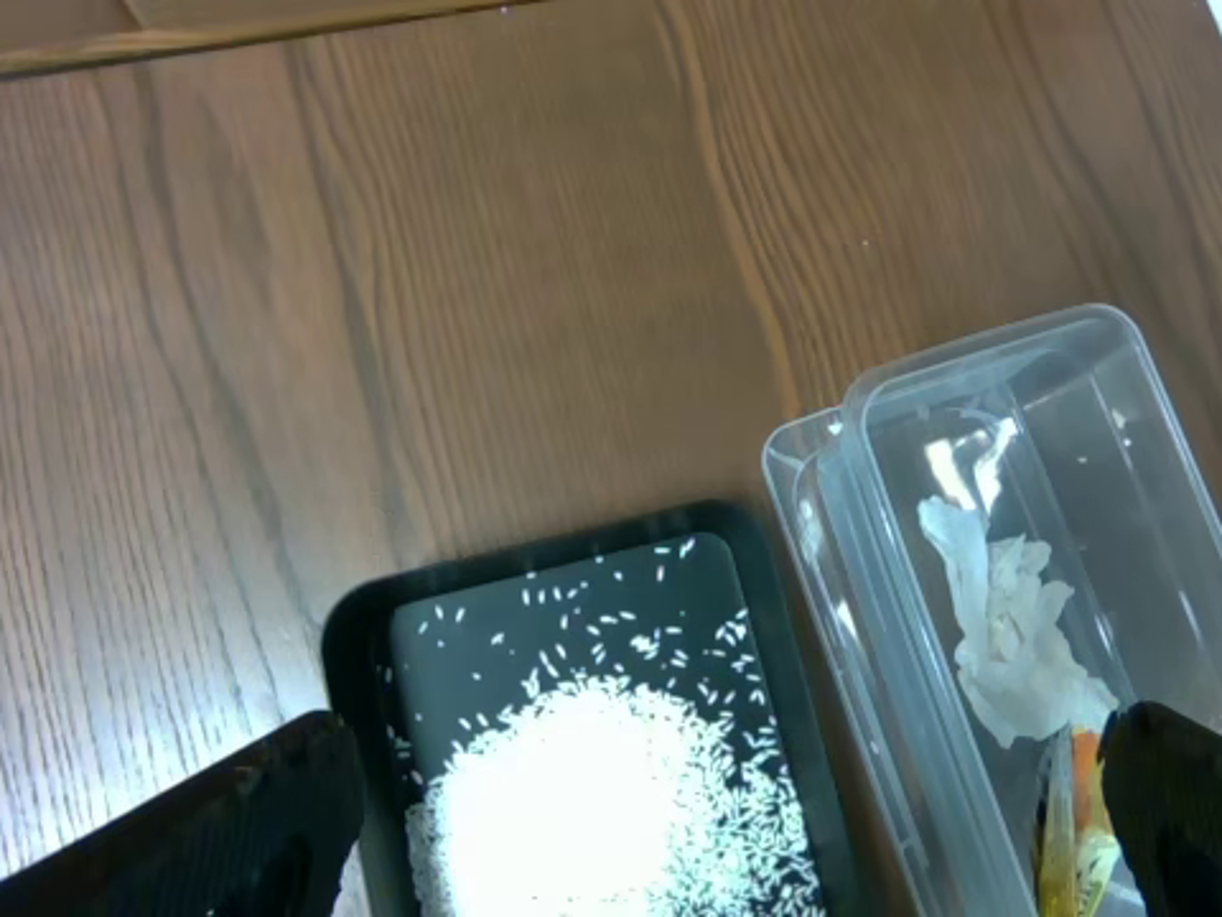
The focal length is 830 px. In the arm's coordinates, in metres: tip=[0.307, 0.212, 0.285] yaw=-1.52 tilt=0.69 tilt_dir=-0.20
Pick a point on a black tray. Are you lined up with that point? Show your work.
Black tray: at (372, 648)
Going straight down, the gripper lands at: (590, 661)
Gap right in the image ≈ -0.095 m
Gap up in the image ≈ 0.005 m
Image right, in the arm's axes = (cos(yaw), sin(yaw)) = (cos(-1.52), sin(-1.52)) = (0.051, -0.999)
Image up, in the arm's axes = (-sin(yaw), cos(yaw)) = (0.999, 0.051)
Move = gap right × image right + gap up × image up = -0.095 × (0.051, -0.999) + 0.005 × (0.999, 0.051) = (0.000, 0.095) m
Goal = tip + move = (0.307, 0.212) + (0.000, 0.095) = (0.307, 0.307) m
Length of the move = √(0.000² + 0.095²) = 0.095 m
Lined up (within 0.02 m)? 0.095 ≥ 0.02, so no
